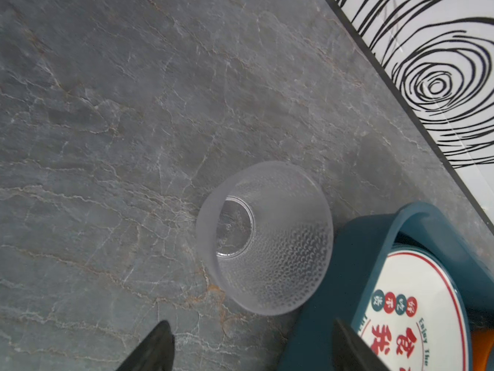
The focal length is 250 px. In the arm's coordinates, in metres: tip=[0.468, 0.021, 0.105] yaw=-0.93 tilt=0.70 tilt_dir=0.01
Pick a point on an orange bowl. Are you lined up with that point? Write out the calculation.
Orange bowl: at (483, 337)
Where the gripper would land if it went straight down: (189, 274)
Offset right in the image ≈ 0.309 m
Offset up in the image ≈ -0.087 m
Image right, in the arm's axes = (cos(yaw), sin(yaw)) = (cos(-0.93), sin(-0.93)) = (0.598, -0.802)
Image up, in the arm's axes = (-sin(yaw), cos(yaw)) = (0.802, 0.598)
Move = offset right × image right + offset up × image up = 0.309 × (0.598, -0.802) + (-0.087) × (0.802, 0.598) = (0.115, -0.300) m
Goal = tip + move = (0.468, 0.021) + (0.115, -0.300) = (0.583, -0.279) m
Distance to move = √(0.115² + (-0.300)²) = 0.321 m
Lined up (within 0.02 m)? 0.321 ≥ 0.02, so no
